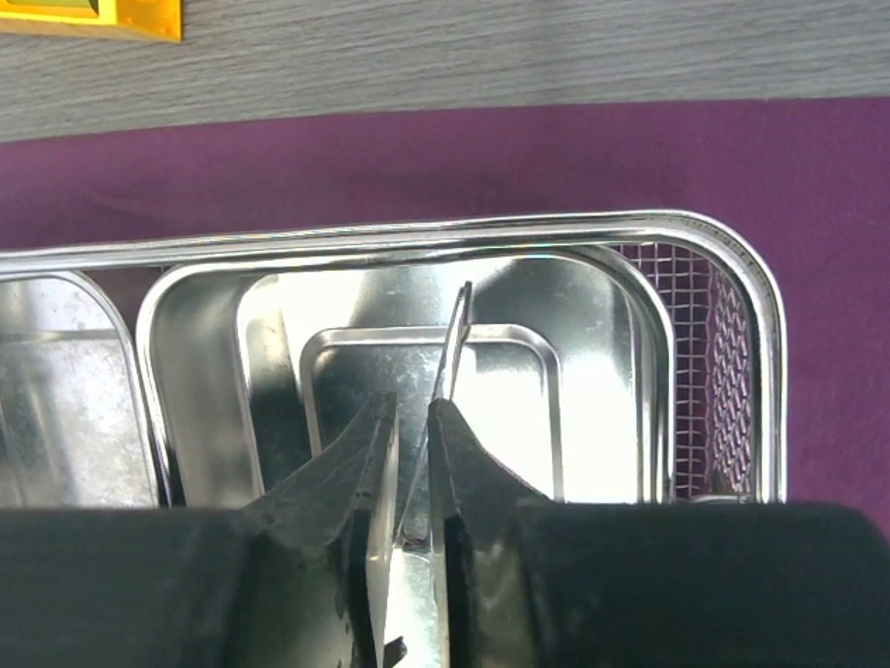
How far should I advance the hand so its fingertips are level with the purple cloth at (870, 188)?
57 mm.

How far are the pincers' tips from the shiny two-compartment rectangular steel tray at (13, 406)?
223 mm.

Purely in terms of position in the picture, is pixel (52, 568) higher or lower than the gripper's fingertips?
Lower.

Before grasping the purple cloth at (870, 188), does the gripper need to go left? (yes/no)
No.

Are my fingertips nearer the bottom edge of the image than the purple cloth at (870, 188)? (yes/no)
Yes.

